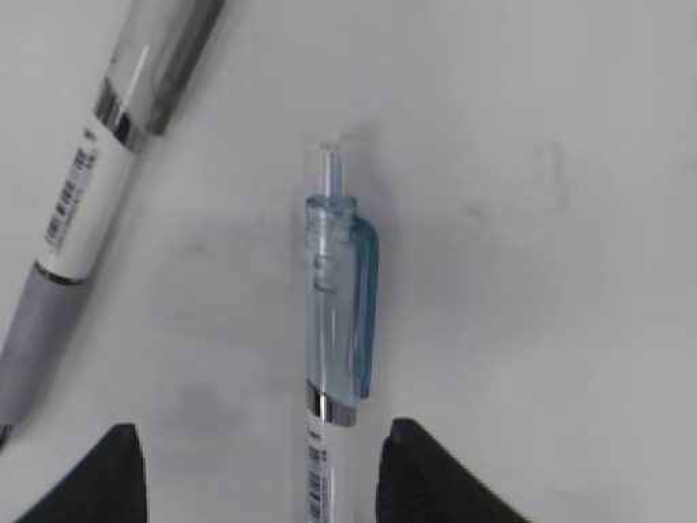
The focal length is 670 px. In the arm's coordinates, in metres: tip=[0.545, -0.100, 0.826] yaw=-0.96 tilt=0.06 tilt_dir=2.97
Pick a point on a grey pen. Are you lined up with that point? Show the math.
Grey pen: at (166, 33)
Going straight down, the gripper lands at: (261, 335)
Gap right in the picture ≈ -0.019 m
Gap up in the picture ≈ 0.066 m
Picture right, in the arm's axes = (cos(yaw), sin(yaw)) = (cos(-0.96), sin(-0.96)) = (0.574, -0.819)
Picture up, in the arm's axes = (-sin(yaw), cos(yaw)) = (0.819, 0.574)
Move = gap right × picture right + gap up × picture up = -0.019 × (0.574, -0.819) + 0.066 × (0.819, 0.574) = (0.043, 0.053) m
Target = tip + move = (0.545, -0.100) + (0.043, 0.053) = (0.588, -0.047) m
Distance to move = √(0.043² + 0.053²) = 0.068 m
Lined up (within 0.02 m)? 0.068 ≥ 0.02, so no
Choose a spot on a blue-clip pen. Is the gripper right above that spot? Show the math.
Blue-clip pen: at (341, 239)
Going straight down, the gripper lands at: (261, 335)
Gap right in the picture ≈ 0.016 m
Gap up in the picture ≈ 0.025 m
Picture right, in the arm's axes = (cos(yaw), sin(yaw)) = (cos(-0.96), sin(-0.96)) = (0.574, -0.819)
Picture up, in the arm's axes = (-sin(yaw), cos(yaw)) = (0.819, 0.574)
Move = gap right × picture right + gap up × picture up = 0.016 × (0.574, -0.819) + 0.025 × (0.819, 0.574) = (0.030, 0.001) m
Target = tip + move = (0.545, -0.100) + (0.030, 0.001) = (0.575, -0.099) m
Distance to move = √(0.030² + 0.001²) = 0.030 m
Lined up (within 0.02 m)? 0.030 ≥ 0.02, so no
